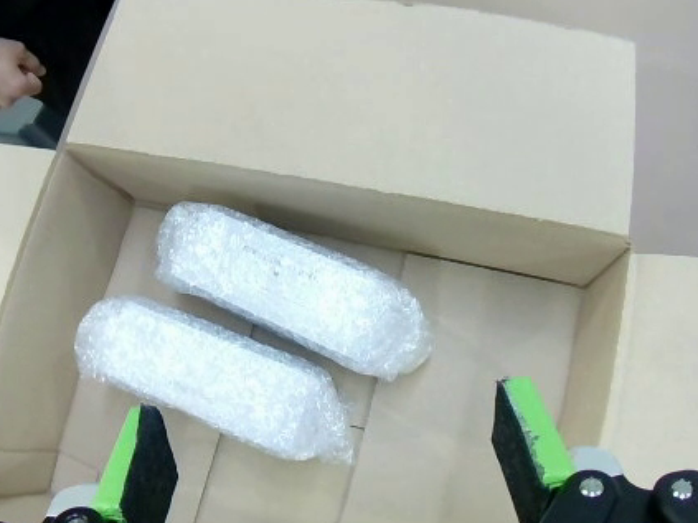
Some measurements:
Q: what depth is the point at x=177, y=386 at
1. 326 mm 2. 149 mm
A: 1. 326 mm
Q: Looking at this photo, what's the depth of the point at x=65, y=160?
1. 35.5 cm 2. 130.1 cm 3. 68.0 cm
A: 1. 35.5 cm
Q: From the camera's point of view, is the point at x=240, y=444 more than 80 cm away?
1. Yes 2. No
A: 2. No
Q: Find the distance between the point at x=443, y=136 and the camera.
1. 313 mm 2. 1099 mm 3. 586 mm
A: 1. 313 mm
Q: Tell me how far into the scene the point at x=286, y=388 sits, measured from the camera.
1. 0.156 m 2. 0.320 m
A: 2. 0.320 m
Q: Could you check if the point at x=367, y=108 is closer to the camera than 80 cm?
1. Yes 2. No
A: 1. Yes
